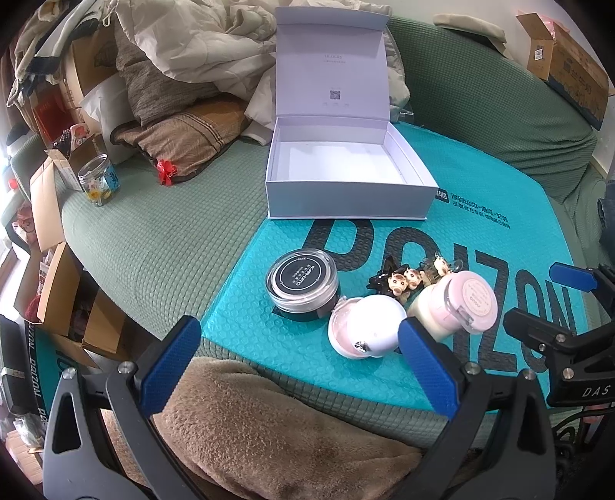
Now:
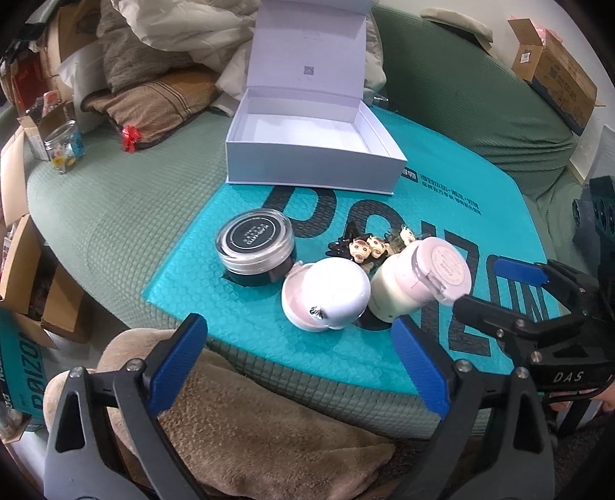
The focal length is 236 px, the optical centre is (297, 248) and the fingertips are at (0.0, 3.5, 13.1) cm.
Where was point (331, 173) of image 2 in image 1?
[367, 205]
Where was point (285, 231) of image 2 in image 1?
[330, 271]
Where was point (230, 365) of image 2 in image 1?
[280, 389]
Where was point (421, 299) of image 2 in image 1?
[452, 328]
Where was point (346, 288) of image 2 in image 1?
[386, 323]
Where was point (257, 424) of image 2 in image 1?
[303, 439]
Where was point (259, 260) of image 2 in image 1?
[308, 301]
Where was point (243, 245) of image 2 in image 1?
[292, 286]
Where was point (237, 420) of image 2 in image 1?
[286, 437]
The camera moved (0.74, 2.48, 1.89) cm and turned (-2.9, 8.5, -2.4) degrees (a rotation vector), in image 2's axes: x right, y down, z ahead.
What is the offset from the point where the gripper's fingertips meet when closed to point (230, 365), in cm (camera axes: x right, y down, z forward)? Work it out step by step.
Same point in image 1: (280, 389)
Lens distortion: too large to triangulate
Depth ≈ 17.2 cm
Right of the camera ≈ -5.6 cm
Down from the camera ≈ 9.7 cm
From the fingertips = (right, down, depth) − fingertips = (-5.6, 9.7, 17.2) − (0.0, 3.5, 13.1) = (-5.6, 6.2, 4.1) cm
Between the fingers? no
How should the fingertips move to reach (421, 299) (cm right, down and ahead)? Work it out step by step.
Same point in image 1: (452, 328)
Lens distortion: too large to triangulate
Depth ≈ 14.2 cm
Right of the camera ≈ 8.4 cm
Down from the camera ≈ 3.5 cm
From the fingertips = (right, down, depth) − fingertips = (8.4, 3.5, 14.2) − (0.0, 3.5, 13.1) = (8.4, 0.0, 1.1) cm
Between the fingers? no
